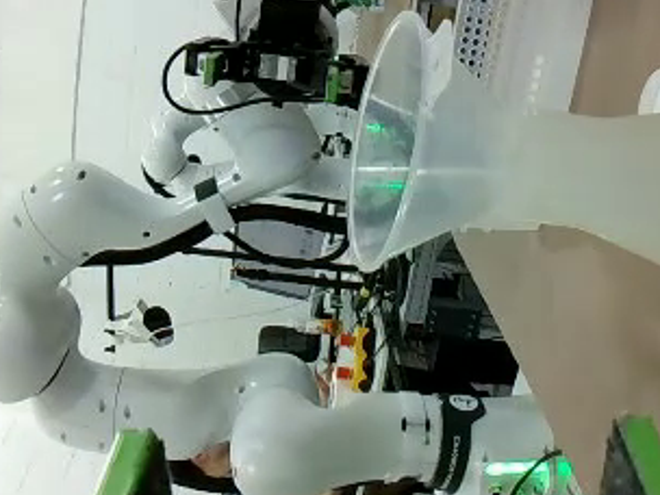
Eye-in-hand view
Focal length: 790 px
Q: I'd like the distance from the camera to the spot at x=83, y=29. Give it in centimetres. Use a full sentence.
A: In camera coordinates, the spot at x=83, y=29 has a depth of 420.4 cm.
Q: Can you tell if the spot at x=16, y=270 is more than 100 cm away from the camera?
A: No.
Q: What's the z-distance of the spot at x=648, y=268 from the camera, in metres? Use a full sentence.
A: The range from the camera to the spot at x=648, y=268 is 0.500 m.
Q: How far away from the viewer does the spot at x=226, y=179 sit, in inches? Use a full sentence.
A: From where the picture was taken, the spot at x=226, y=179 is about 33.5 in away.
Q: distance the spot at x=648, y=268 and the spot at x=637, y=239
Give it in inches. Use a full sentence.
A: The actual distance between the spot at x=648, y=268 and the spot at x=637, y=239 is close to 8.7 in.
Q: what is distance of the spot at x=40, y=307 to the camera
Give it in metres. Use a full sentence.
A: In this image, the depth of the spot at x=40, y=307 is roughly 0.839 m.
